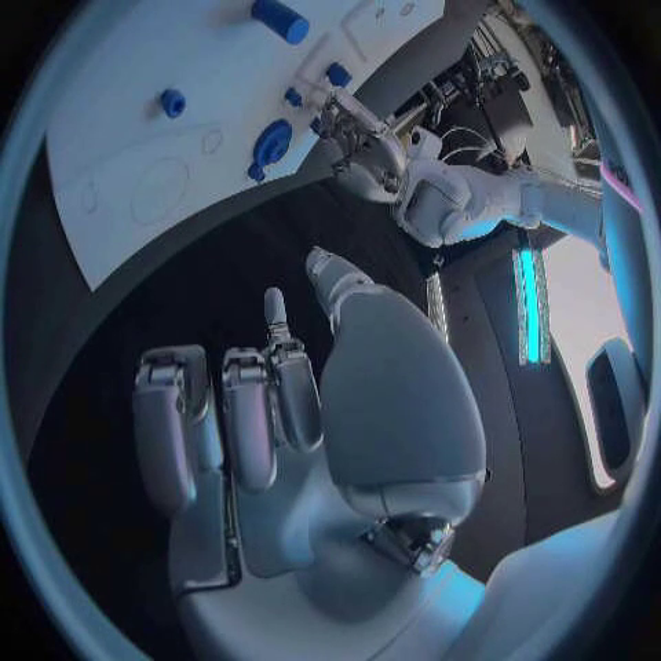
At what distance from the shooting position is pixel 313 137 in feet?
0.909

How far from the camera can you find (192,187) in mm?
150

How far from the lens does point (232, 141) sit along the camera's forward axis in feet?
0.479

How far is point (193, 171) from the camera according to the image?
0.133m

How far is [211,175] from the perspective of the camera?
0.533ft

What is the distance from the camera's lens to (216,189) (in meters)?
0.192

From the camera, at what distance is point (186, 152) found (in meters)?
0.108

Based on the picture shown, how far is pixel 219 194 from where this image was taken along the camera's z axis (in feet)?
0.675
